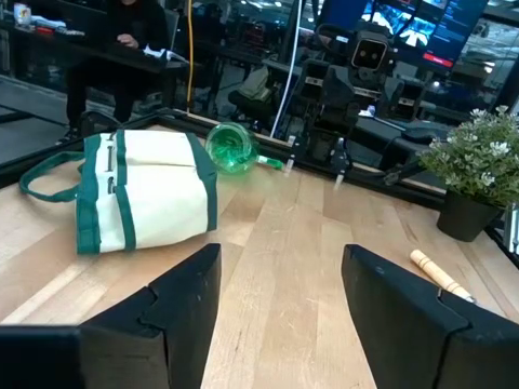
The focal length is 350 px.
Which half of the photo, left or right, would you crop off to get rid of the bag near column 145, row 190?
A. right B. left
B
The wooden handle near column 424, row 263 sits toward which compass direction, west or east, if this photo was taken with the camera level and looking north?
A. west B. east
B
